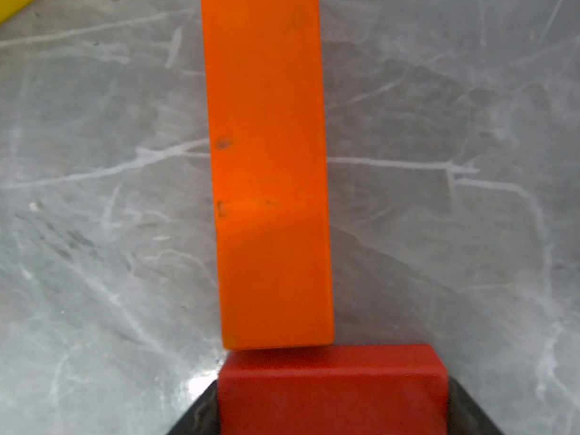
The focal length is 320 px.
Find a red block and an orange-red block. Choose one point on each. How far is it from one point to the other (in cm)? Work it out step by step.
Red block: pixel (336, 413), depth ≈ 7.9 cm
Orange-red block: pixel (260, 4), depth ≈ 7.8 cm
Gap in the image plane ≈ 9.6 cm
Depth gap = 7.9 - 7.8 = 0.1 cm
Total distance = sqrt(gap in the image plane^2 + depth gap^2) = sqrt(9.6^2 + 0.1^2) = 9.6 cm
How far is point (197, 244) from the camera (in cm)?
9.5
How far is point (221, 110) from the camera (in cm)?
7.9
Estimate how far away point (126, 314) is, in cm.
9.6
